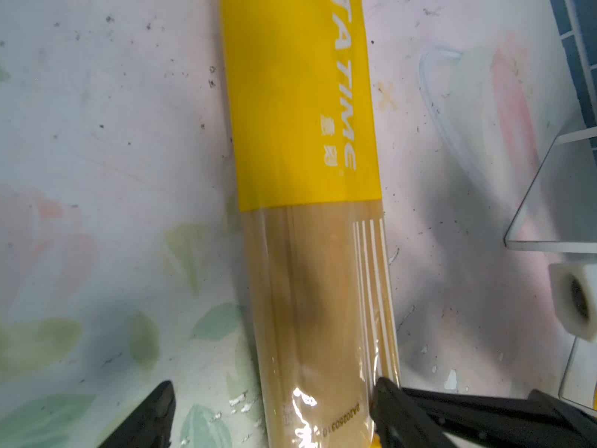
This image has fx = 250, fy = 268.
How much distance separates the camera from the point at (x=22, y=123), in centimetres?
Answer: 8 cm
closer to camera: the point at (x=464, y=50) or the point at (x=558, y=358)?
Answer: the point at (x=464, y=50)
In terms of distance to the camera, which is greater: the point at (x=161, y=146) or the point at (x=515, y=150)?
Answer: the point at (x=515, y=150)
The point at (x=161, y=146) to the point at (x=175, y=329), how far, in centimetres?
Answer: 8 cm
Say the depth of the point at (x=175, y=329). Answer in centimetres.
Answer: 11 cm
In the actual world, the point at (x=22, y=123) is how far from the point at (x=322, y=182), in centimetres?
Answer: 11 cm
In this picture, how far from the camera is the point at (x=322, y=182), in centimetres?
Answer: 11 cm
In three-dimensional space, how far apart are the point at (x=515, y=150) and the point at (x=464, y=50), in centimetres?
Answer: 13 cm
